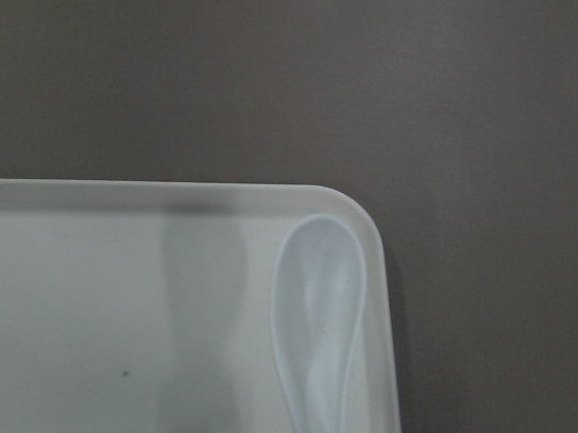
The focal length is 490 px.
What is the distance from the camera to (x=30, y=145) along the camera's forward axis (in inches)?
9.70

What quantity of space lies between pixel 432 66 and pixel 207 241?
0.567 feet

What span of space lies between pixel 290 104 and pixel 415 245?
0.339 ft

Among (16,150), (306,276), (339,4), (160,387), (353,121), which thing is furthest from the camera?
(339,4)

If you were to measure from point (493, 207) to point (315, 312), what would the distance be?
0.144 m

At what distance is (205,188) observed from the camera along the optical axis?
9.42 inches

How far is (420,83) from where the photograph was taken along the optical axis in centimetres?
29.2

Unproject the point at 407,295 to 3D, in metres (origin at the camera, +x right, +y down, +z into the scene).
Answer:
(0.059, 0.039, 0.243)

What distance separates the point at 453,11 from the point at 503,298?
0.186 meters

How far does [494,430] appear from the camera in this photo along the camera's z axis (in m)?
0.225

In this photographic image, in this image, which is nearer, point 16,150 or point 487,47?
point 16,150

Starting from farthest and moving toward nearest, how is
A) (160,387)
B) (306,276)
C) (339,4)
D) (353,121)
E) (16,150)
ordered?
1. (339,4)
2. (353,121)
3. (16,150)
4. (160,387)
5. (306,276)

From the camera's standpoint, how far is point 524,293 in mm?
252

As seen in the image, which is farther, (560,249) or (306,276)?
(560,249)

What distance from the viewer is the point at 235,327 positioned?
0.739 feet

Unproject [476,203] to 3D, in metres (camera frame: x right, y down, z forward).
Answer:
(0.102, -0.007, 0.267)

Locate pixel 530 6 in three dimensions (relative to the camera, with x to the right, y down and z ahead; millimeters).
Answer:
(160, -139, 327)

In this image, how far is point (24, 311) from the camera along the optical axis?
21.6 centimetres

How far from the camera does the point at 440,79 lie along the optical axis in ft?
0.968

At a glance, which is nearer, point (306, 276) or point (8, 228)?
point (306, 276)

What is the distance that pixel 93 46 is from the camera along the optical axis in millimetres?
272

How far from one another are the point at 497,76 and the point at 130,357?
262 mm

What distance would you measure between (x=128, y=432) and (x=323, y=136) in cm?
17.3
